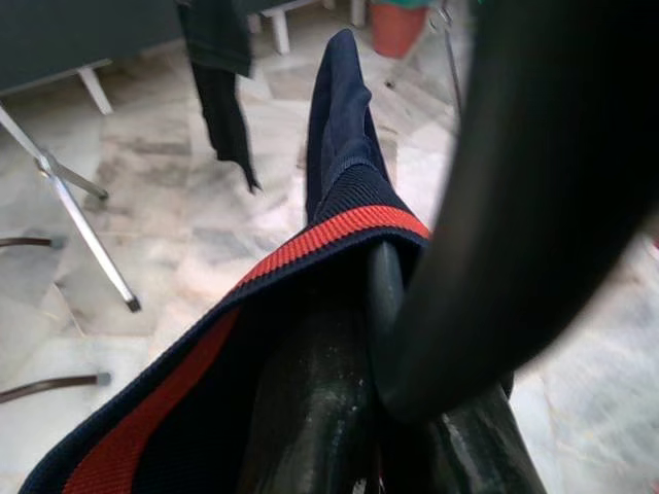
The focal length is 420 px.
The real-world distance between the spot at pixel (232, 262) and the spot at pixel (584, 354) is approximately 79.8 cm.
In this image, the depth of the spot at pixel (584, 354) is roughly 86.0 cm.
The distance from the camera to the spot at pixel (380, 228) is 7.7 cm.
